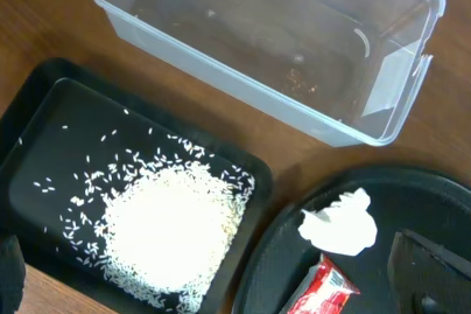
Moving the round tray at (422, 203) toward the red sachet: is that a move to the left or to the right in this view?
Answer:
left
Which direction, right or left, gets the white tissue over to the round tray at (422, 203)?
Answer:
right
Against the red sachet, is the round tray at (422, 203) down or up in the picture?
Answer:
up
On screen, relative to the red sachet, is the white tissue up or down?
Answer:
up
Determine whether a 100 millimeters forward translation of the gripper moves the fingertips beyond the point level with the red sachet. Reply YES or NO.
Answer:
NO
